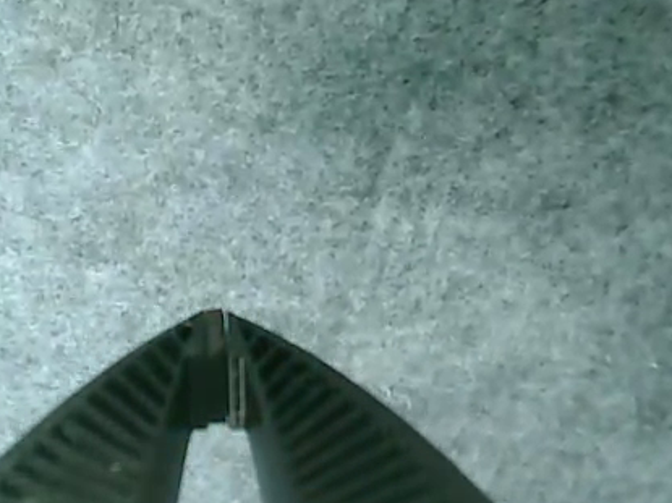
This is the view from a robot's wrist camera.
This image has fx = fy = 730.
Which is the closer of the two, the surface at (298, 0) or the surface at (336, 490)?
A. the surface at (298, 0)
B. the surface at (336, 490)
B
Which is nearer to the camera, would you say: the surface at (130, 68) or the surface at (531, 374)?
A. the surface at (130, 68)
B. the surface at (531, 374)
A
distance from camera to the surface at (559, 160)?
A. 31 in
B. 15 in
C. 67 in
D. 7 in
D
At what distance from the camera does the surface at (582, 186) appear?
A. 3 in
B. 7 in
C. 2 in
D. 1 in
B
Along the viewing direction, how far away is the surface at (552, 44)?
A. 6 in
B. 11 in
A
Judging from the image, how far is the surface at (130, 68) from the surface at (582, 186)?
4 in.
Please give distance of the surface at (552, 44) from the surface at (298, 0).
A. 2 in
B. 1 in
A
